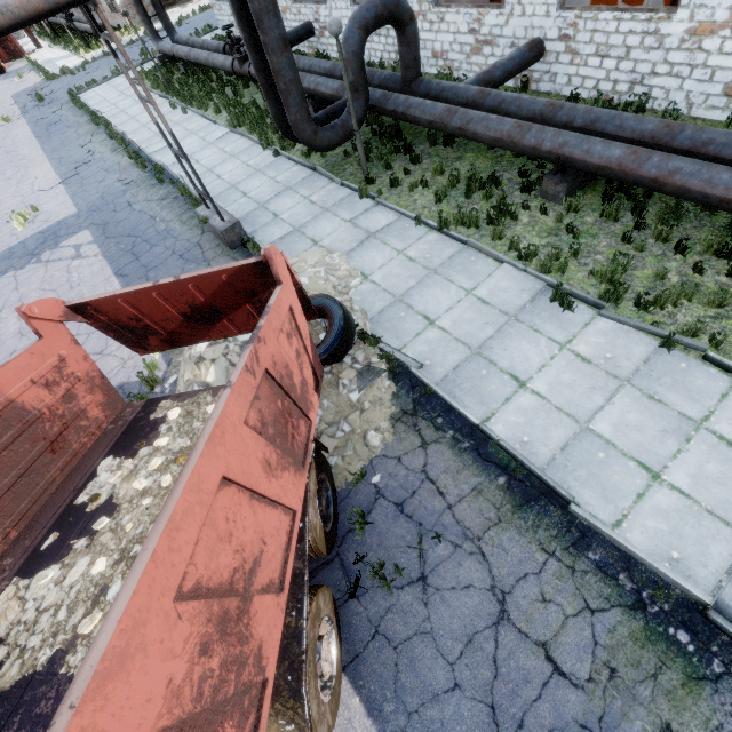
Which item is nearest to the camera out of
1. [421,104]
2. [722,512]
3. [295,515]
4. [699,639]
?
[295,515]

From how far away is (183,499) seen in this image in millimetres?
1809

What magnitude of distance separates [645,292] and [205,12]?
141ft

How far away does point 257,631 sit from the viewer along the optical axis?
7.37 ft

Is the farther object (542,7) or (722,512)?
(542,7)

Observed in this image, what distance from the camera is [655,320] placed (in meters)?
5.72

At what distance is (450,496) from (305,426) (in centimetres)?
243

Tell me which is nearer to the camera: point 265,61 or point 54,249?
point 265,61

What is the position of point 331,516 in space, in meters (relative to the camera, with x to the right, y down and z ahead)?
(-0.47, 2.01, 4.90)

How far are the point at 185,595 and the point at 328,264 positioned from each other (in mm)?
7476

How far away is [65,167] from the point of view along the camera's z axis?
53.4 feet

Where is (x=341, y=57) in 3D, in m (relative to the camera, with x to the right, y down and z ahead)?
(-0.53, -6.69, 7.95)

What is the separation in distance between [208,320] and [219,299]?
0.57 meters

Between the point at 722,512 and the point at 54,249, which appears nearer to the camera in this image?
the point at 722,512

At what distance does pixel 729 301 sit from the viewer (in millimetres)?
5645

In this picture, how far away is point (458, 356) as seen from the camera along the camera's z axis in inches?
251

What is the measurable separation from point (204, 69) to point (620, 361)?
2401 centimetres

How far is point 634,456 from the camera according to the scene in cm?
488

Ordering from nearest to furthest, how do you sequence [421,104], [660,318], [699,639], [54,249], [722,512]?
1. [699,639]
2. [722,512]
3. [660,318]
4. [421,104]
5. [54,249]

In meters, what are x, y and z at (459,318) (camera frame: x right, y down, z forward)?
(1.74, -0.89, 6.83)

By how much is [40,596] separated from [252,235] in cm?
870

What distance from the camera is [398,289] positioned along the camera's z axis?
7586 mm

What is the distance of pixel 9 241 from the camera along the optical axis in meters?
13.0
